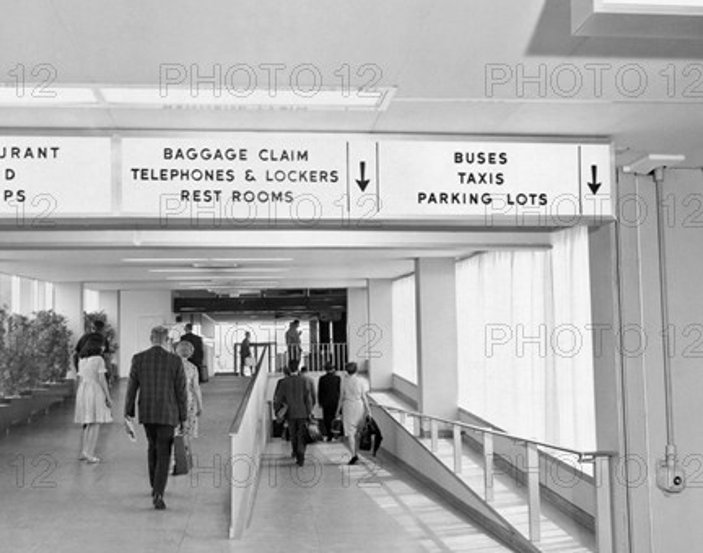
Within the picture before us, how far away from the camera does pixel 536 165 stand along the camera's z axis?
157 inches

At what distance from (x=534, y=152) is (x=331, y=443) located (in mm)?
10025

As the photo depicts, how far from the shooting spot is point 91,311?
846 inches

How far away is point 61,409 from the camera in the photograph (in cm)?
1507

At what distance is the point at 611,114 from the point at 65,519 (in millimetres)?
5508

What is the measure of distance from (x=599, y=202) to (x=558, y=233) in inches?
206

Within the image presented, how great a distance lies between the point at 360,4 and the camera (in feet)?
8.87

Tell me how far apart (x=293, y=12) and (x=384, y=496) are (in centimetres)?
661

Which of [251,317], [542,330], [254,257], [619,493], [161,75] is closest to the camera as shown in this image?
[161,75]

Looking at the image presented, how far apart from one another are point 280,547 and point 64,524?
1958 millimetres

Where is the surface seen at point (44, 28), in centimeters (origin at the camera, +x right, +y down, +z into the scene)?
(-112, -90, 282)

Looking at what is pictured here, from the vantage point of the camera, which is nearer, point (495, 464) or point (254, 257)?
point (495, 464)

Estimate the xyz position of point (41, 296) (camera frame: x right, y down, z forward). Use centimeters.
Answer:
(-779, 51, 1912)

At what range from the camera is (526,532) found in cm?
605

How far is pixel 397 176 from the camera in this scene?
386 cm

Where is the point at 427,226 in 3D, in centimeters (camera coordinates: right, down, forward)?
(38, -25, 391)

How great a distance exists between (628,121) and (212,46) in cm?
224

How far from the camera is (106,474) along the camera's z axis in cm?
858

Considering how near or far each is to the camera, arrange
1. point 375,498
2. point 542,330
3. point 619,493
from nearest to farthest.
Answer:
point 619,493, point 375,498, point 542,330

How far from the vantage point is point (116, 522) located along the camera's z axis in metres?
6.51

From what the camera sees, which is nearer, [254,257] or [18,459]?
[18,459]

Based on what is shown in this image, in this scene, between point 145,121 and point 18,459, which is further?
point 18,459

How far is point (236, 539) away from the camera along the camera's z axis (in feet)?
20.2
